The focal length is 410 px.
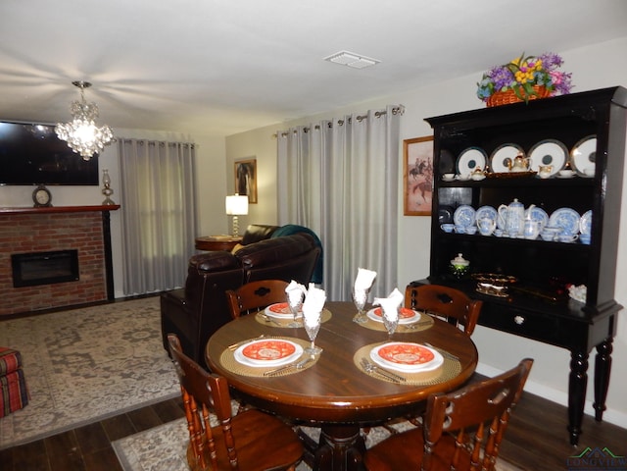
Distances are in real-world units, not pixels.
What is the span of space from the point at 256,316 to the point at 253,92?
231cm

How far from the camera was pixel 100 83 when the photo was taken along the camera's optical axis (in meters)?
3.27

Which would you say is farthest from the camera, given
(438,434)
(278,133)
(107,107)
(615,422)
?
(278,133)

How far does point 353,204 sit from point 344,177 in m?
0.32

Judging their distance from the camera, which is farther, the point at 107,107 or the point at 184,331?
the point at 107,107

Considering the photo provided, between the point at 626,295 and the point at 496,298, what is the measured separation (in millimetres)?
745

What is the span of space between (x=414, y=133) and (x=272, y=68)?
1389 mm

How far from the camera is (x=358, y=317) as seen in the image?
207cm

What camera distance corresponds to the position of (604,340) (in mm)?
2301

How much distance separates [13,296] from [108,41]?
398 cm

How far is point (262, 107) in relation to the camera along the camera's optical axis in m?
4.28

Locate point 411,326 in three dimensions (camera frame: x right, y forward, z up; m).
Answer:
(0.46, 1.91, -0.43)

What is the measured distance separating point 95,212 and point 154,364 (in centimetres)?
294

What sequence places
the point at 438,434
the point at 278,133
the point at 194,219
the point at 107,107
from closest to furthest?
the point at 438,434 → the point at 107,107 → the point at 278,133 → the point at 194,219

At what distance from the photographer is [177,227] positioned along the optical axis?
6.11 meters

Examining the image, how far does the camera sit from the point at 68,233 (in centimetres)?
524

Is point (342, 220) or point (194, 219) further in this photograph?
point (194, 219)

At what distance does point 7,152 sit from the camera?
479cm

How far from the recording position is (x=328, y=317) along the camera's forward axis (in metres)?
2.10

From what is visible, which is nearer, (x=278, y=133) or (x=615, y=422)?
(x=615, y=422)

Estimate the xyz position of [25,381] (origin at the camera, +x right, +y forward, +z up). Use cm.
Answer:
(-209, 295, -106)

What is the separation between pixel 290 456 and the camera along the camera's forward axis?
59.0 inches

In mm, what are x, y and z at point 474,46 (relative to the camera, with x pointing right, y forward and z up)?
(994, 2500, 1164)
